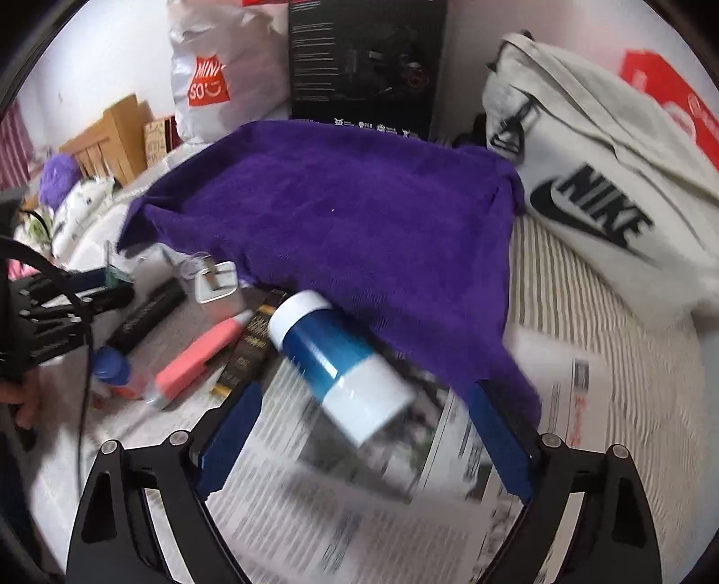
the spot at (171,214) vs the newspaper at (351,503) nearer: newspaper at (351,503)
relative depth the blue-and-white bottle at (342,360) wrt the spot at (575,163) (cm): -4.4
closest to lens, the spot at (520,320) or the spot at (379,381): spot at (379,381)
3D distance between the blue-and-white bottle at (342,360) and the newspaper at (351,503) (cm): 7.2
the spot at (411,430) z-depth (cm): 13.0
